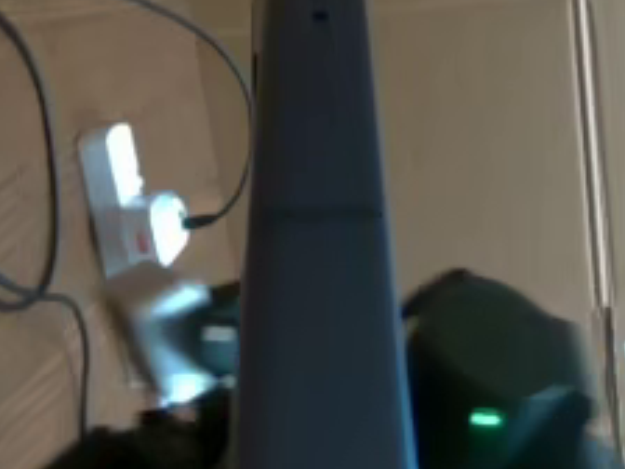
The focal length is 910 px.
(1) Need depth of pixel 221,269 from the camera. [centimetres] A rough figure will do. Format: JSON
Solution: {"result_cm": 105}
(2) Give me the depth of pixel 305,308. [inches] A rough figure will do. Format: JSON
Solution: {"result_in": 3}
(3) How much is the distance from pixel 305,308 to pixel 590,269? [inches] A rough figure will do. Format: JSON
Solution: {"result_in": 41}
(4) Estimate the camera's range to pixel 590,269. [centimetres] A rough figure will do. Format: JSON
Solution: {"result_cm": 108}
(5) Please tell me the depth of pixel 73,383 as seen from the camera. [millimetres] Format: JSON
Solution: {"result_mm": 625}
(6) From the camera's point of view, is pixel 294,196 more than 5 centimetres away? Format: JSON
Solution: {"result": true}
